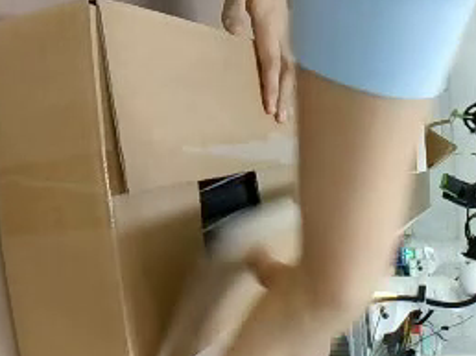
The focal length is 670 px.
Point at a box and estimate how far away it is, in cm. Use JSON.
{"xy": [117, 104], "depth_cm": 39.0}
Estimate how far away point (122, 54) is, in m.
0.40
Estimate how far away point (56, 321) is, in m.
0.43
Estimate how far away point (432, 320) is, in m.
2.85
